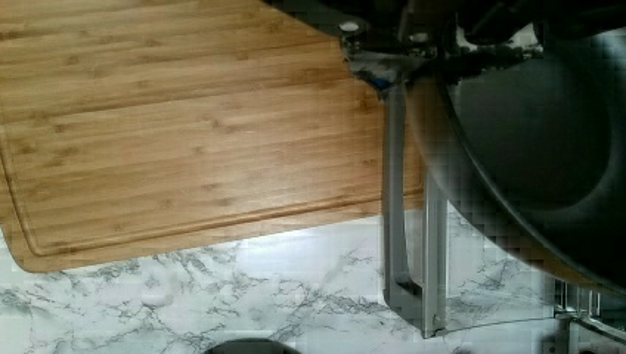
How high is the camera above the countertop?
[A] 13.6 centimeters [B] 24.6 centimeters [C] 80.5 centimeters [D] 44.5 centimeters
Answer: [D]
